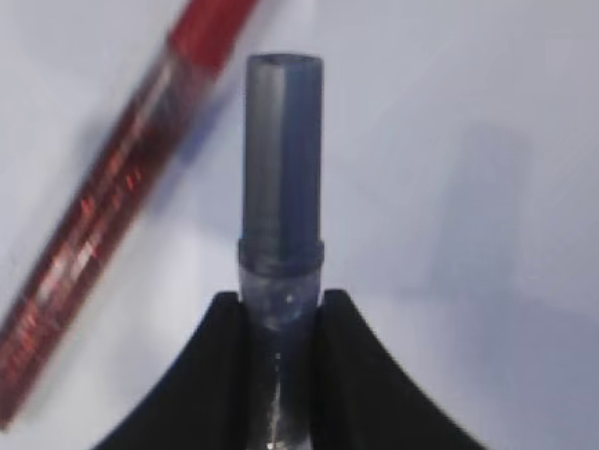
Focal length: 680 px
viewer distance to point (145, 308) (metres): 0.177
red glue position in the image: (115, 231)
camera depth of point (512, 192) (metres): 0.168
